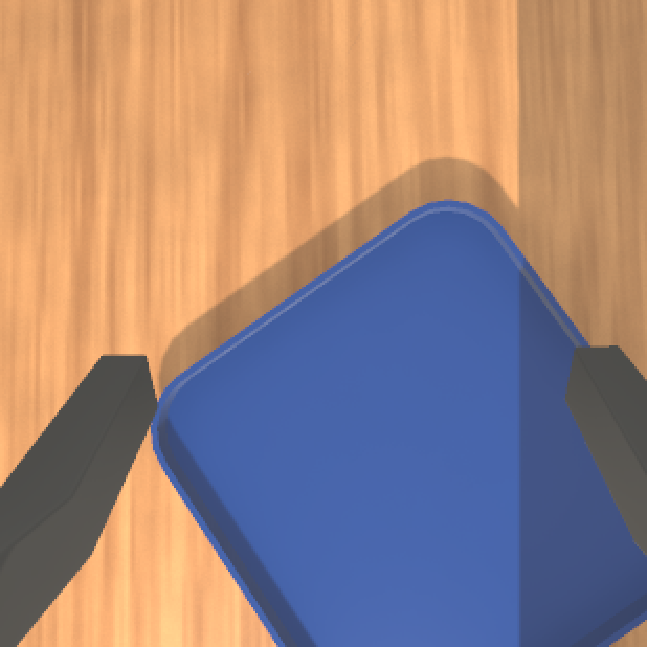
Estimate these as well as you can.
Ignoring sideways offset, the tray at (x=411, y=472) is ahead of the fingertips along the gripper's pointing direction by 7.6 centimeters.
For the arm to point straight at the tray, its up/down shift in the gripper's own frame is 10.2 centimeters down.
Relative to where the gripper currently aims, point (x=543, y=434) lies 6.6 centimeters to the right and 8.9 centimeters down.
The left/right gap between the gripper fingers and the tray measures 1.8 centimeters to the right.
